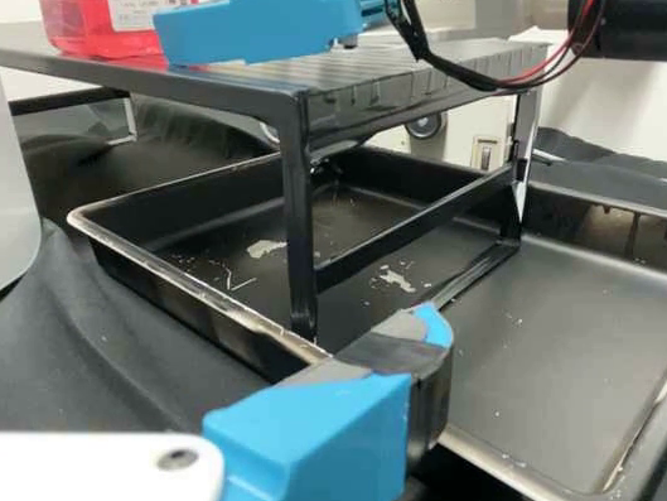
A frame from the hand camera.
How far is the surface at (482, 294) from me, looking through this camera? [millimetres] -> around 364 mm
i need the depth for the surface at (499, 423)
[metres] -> around 0.262 m
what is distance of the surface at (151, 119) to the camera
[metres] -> around 0.738 m
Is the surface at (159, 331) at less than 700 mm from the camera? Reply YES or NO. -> YES
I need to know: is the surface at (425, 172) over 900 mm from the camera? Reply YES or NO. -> NO
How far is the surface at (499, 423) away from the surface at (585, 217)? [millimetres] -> around 202 mm
